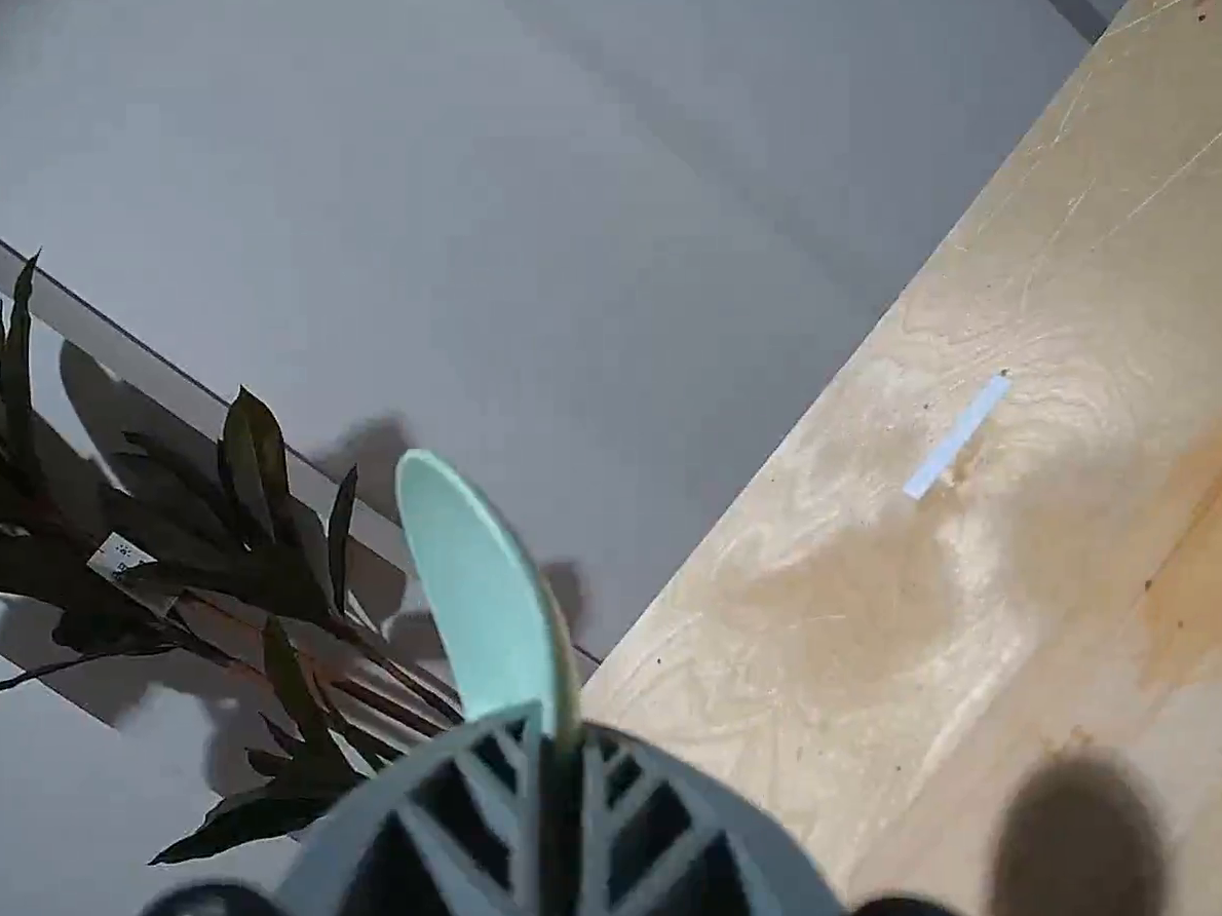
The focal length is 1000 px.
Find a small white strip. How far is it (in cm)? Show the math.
Location: (985, 403)
Edges: (909, 498), (1007, 374)
Size in pixels = √((1007 - 909)² + (498 - 374)²) = 158 px
Physical size ≈ 4.6 cm
Distance = focal length × physical size / size in pixels = 1000 × 4.6 / 158 = 29.1 cm
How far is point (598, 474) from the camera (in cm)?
172.8
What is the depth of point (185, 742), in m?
1.564
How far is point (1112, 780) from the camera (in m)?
0.155
